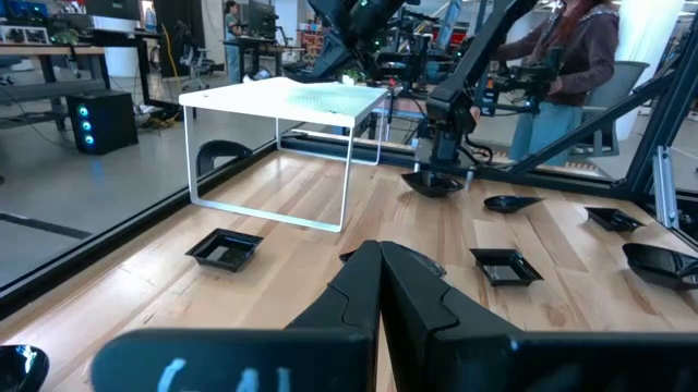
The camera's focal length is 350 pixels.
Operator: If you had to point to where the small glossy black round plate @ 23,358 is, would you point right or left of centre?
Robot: left
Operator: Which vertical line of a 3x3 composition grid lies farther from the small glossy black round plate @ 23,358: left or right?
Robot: right
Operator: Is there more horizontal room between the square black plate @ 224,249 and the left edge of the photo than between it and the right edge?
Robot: no
